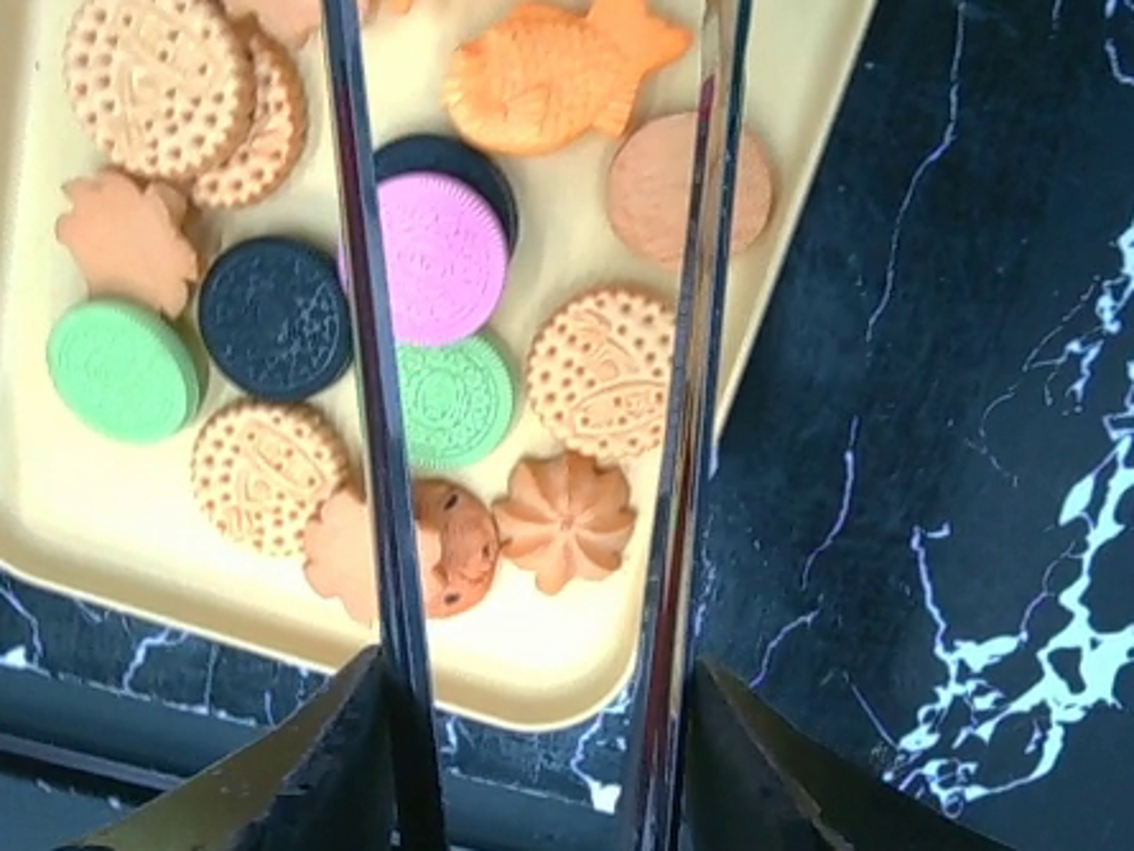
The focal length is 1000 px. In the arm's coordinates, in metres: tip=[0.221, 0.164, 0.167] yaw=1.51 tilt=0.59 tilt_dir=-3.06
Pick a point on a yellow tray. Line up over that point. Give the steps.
Yellow tray: pixel (47, 480)
Where the gripper would land: (597, 462)
Gap right in the picture ≈ -0.174 m
Gap up in the picture ≈ -0.008 m
Picture right, in the arm's axes = (cos(yaw), sin(yaw)) = (cos(1.51), sin(1.51)) = (0.061, 0.998)
Picture up, in the arm's axes = (-sin(yaw), cos(yaw)) = (-0.998, 0.061)
Move = gap right * picture right + gap up * picture up = -0.174 * (0.061, 0.998) + (-0.008) * (-0.998, 0.061) = (-0.003, -0.174) m
New position = tip + move = (0.221, 0.164) + (-0.003, -0.174) = (0.218, -0.010) m
Distance to move = sqrt((-0.003)^2 + (-0.174)^2) = 0.174 m
Already lined up (within 0.02 m)? 0.174 >= 0.02, so no
